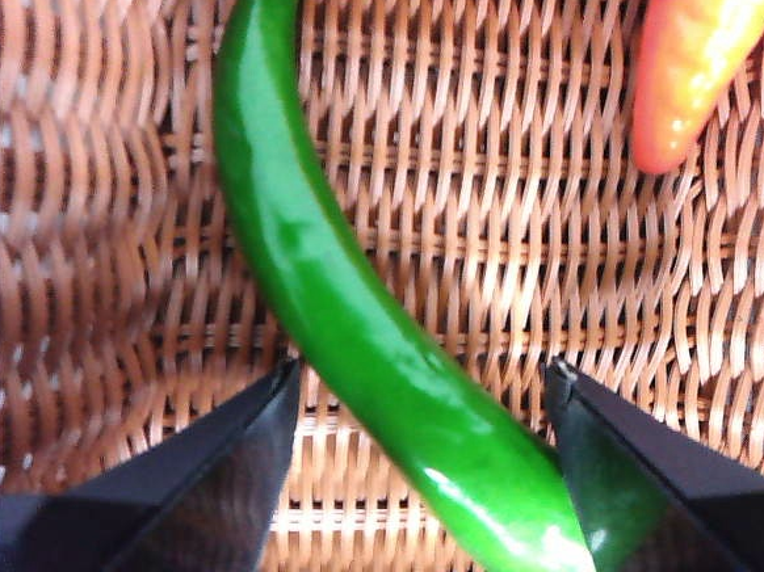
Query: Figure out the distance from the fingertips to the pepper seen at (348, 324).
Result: roughly 2.5 cm
